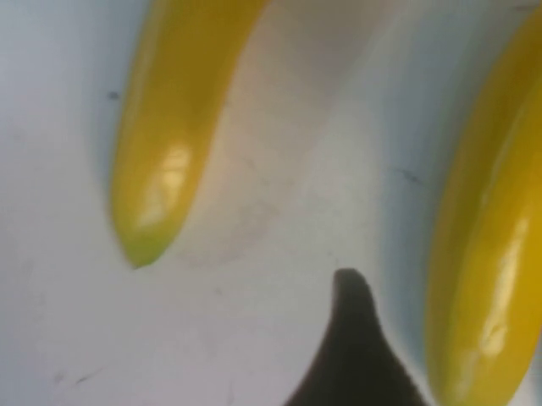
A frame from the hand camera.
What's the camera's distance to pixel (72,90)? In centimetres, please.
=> approximately 20.6 cm
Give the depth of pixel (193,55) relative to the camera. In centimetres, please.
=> approximately 16.7 cm
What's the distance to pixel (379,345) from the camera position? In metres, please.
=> approximately 0.078 m
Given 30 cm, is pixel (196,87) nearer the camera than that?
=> yep
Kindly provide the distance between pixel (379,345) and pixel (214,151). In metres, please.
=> approximately 0.131 m
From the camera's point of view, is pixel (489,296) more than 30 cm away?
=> nope
